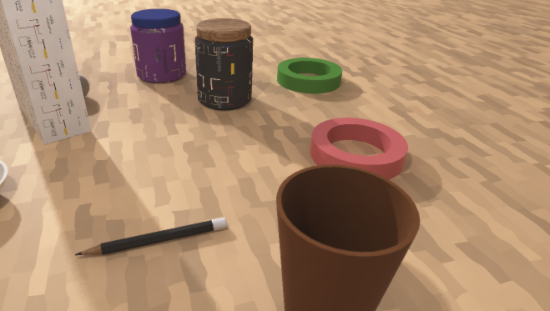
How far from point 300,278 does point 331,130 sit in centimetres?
29.1

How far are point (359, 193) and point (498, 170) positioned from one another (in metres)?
0.289

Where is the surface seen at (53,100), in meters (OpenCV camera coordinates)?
(-0.271, -0.067, 0.456)

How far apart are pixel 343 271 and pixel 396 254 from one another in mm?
29

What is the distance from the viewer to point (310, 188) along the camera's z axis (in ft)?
0.904

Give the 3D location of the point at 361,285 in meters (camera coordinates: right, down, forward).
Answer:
(0.048, 0.073, 0.223)

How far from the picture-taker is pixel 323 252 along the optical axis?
0.210 meters

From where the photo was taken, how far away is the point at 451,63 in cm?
80.7

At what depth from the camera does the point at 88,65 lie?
0.714 meters

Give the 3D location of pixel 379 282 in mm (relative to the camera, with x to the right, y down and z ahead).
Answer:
(59, 72, 227)

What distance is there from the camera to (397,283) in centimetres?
32.9

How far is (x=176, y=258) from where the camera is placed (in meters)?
0.333

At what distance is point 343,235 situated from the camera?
0.972 feet

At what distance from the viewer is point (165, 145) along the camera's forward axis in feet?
1.599

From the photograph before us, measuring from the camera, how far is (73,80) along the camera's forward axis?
462 mm
